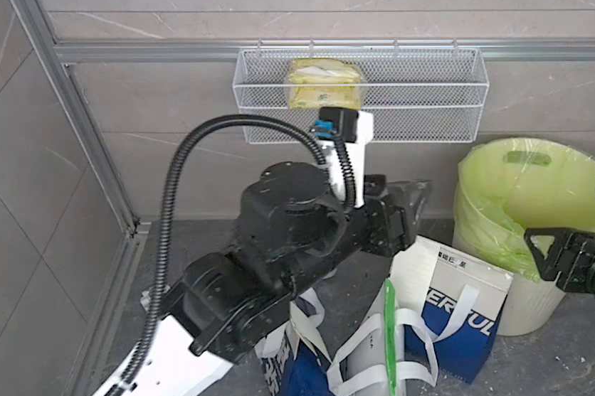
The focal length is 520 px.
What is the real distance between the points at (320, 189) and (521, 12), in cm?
69.6
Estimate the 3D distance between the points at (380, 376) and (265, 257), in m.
0.348
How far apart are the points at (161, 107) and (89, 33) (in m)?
0.176
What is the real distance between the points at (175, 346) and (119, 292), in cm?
80.2
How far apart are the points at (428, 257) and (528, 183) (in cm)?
28.4
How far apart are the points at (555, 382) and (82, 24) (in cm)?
107.0
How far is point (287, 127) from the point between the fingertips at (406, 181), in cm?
17.5
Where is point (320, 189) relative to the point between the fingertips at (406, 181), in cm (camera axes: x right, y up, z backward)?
-8.6, -3.4, 17.7
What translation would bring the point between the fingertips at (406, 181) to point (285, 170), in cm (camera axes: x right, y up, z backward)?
-11.6, -1.7, 16.2
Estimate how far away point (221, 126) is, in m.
0.434
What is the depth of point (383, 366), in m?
0.709
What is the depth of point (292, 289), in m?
0.458
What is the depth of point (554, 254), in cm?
58.8
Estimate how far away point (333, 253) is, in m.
0.480
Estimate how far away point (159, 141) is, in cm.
110.6
